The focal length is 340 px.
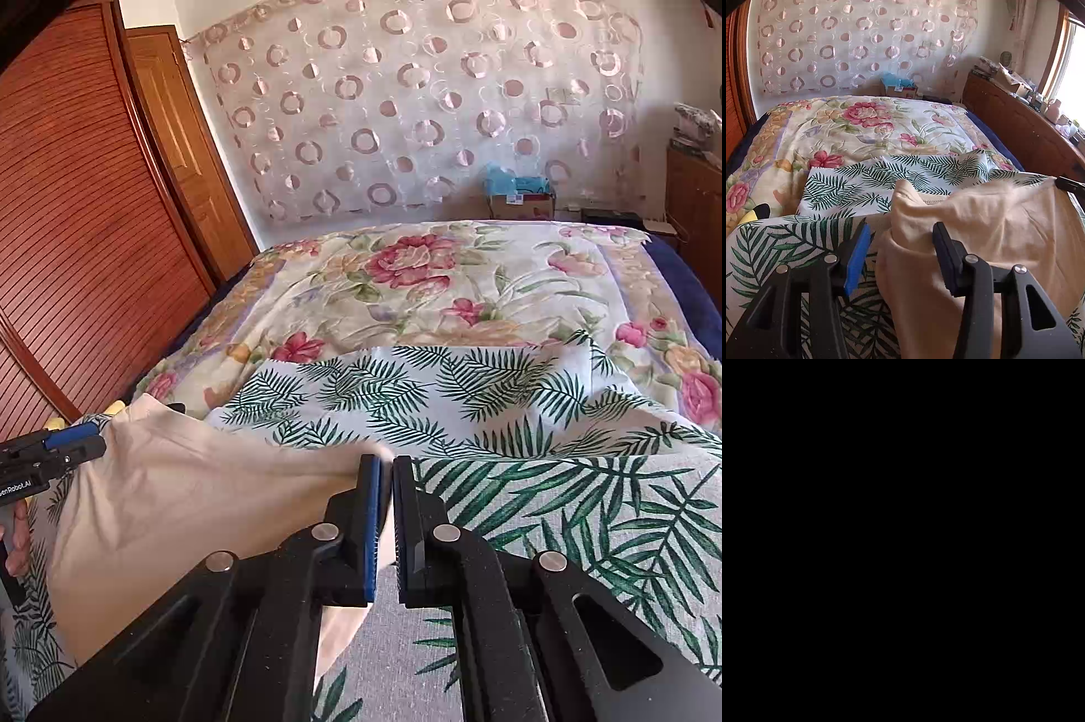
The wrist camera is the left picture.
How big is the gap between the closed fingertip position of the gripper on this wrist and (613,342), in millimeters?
667

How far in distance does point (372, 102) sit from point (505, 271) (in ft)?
3.783

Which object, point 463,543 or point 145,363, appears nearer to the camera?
point 463,543

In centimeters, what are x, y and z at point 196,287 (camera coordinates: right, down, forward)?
(-62.6, -28.8, 120.1)

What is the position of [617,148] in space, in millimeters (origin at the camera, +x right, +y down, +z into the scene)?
(1154, -1020, 1054)

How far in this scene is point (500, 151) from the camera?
131.1 cm

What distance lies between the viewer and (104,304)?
2.781ft

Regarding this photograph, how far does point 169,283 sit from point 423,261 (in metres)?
0.864

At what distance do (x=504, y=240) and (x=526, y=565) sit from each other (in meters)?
1.084

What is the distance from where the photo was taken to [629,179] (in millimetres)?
1117

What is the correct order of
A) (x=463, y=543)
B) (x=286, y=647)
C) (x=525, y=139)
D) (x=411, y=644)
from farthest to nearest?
(x=525, y=139)
(x=411, y=644)
(x=463, y=543)
(x=286, y=647)

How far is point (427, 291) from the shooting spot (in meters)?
0.851

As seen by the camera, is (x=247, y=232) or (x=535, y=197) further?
(x=247, y=232)

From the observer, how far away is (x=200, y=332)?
0.993 m

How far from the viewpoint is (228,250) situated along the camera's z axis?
6.280ft

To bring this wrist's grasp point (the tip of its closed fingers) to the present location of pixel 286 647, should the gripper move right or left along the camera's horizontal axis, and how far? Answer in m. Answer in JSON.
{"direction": "left", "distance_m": 0.022}

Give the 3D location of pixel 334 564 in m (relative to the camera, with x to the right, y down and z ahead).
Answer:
(-0.007, 0.046, 0.070)

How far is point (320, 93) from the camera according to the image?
1337mm

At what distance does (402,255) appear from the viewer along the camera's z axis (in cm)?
103.4

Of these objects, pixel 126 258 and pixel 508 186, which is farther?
pixel 508 186

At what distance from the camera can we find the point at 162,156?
103.1 centimetres

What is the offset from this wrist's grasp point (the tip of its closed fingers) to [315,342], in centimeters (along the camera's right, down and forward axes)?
(-11.2, -8.6, 66.6)

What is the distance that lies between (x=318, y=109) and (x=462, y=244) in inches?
43.87

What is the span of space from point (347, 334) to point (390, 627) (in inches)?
26.78

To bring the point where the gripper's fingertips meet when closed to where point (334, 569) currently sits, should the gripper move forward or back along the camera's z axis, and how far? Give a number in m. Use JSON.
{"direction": "back", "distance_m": 0.058}

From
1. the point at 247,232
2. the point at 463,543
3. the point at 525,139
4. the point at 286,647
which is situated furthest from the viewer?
the point at 247,232

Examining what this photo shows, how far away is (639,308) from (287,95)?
177.3cm
